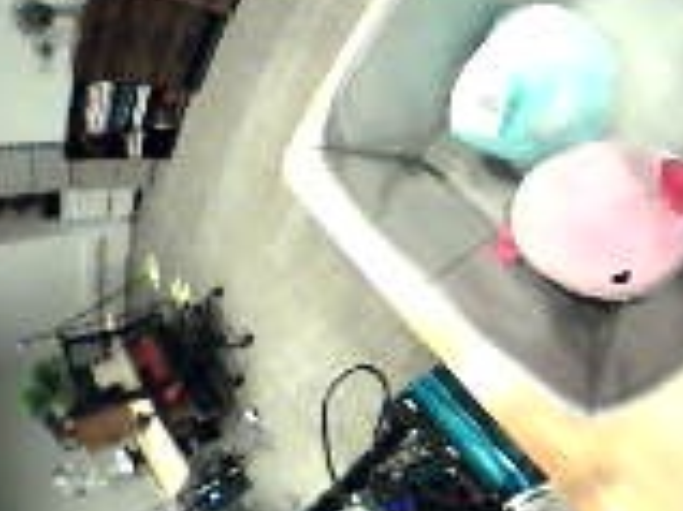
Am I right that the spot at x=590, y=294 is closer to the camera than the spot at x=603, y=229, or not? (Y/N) N
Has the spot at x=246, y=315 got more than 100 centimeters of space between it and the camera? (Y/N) Y
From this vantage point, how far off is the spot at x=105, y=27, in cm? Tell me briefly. Maybe 124 centimeters.
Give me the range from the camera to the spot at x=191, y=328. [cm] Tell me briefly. Maybe 247 centimeters.
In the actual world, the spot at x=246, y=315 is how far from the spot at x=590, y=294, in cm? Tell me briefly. Around 197 centimeters, point to point.
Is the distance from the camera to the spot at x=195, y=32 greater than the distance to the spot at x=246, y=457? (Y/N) N
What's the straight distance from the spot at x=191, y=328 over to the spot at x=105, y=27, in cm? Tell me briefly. Roughly 217 centimeters in a straight line.
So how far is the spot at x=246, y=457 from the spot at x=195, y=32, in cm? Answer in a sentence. They're about 308 centimeters apart.
